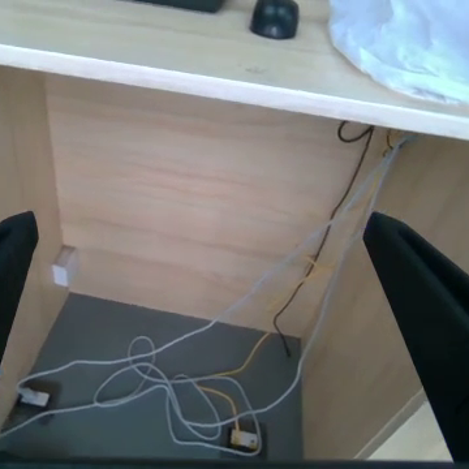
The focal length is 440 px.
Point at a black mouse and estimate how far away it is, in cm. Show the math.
Location: (282, 20)
Edge pixels: (252, 19), (298, 19)
Span in the image = 298 - 252 = 46 px
Actual span ~ 4.9 cm
Depth = focal length * actual span / span in the image = 440 * 4.9 / 46 = 46.9 cm
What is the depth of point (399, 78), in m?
0.36
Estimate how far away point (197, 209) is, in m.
1.04
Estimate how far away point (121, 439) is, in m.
1.07
